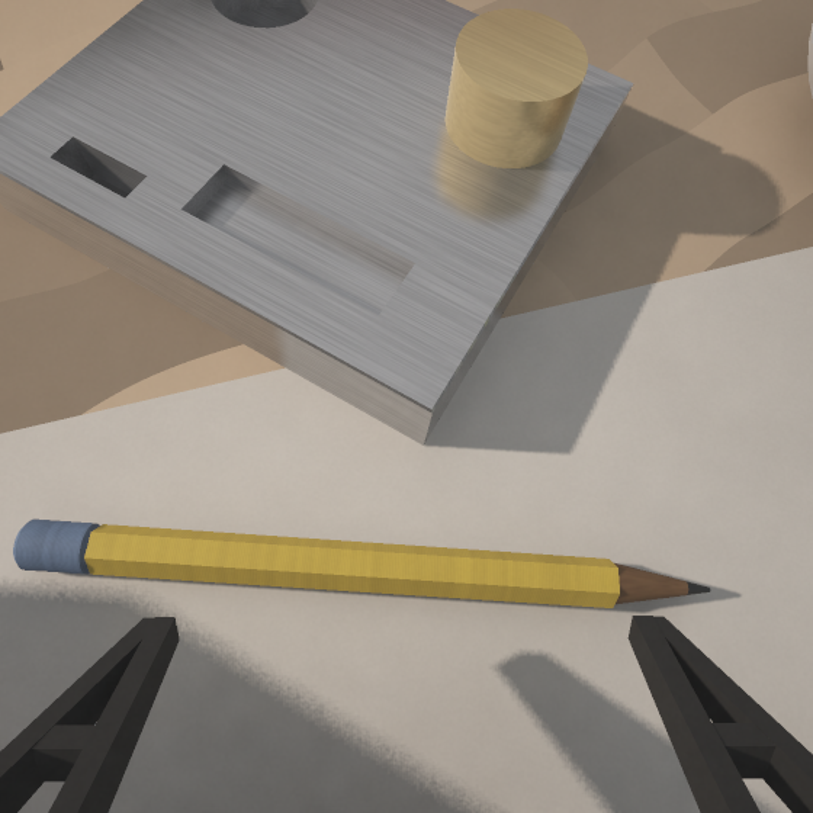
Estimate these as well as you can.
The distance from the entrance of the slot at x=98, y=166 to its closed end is 1.3 cm.
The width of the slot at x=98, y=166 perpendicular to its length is 0.8 cm.
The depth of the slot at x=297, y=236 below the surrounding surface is 0.5 cm.
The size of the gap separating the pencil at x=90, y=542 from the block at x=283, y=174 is 2.5 cm.
